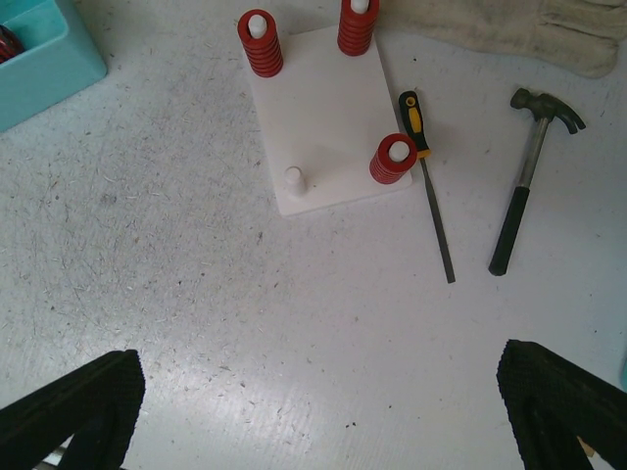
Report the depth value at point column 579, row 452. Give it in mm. 77 mm.
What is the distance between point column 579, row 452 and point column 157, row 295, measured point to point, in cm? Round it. 33 cm.
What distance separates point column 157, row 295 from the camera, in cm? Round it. 34 cm.
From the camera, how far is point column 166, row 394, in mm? 335 mm.
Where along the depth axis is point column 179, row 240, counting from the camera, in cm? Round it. 35 cm.
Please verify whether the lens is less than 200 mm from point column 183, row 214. Nope.
